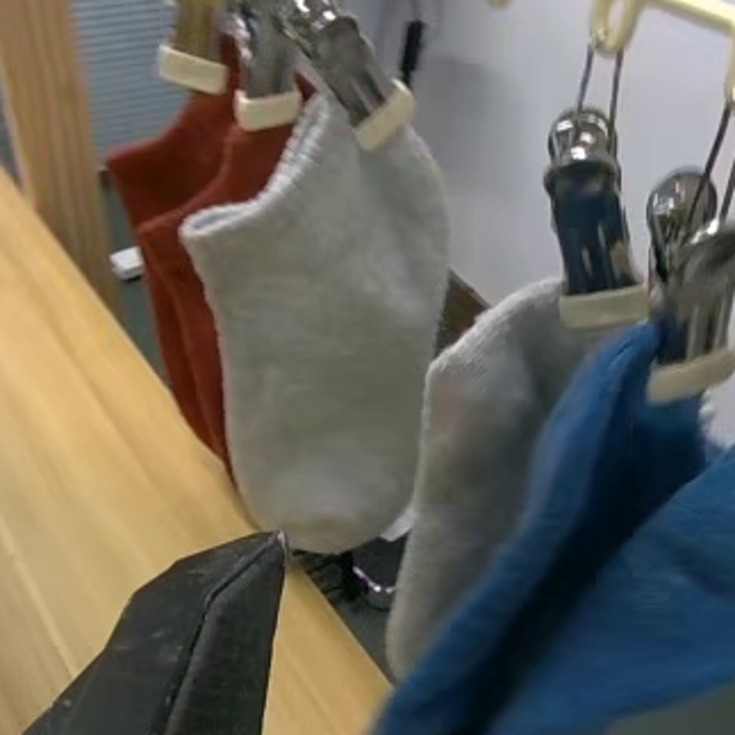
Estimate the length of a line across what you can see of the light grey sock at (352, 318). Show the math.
Physical span ≈ 8.7 cm
Edge pixels: (220, 348), (442, 298)
Span in the image = sqrt((442 - 220)^2 + (348 - 298)^2) = 228 px
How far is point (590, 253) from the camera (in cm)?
22.8
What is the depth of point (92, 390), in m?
0.459
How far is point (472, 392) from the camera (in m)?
0.248
